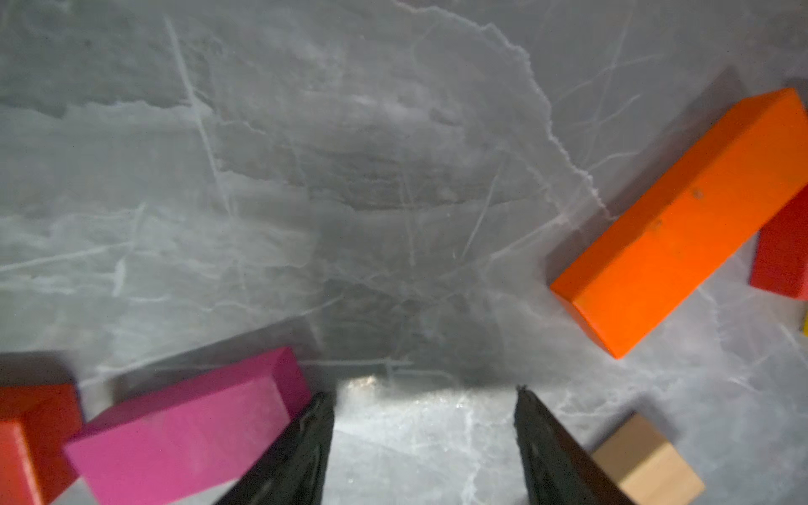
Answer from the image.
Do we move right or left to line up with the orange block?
right
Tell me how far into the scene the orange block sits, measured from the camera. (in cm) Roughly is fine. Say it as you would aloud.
nine centimetres
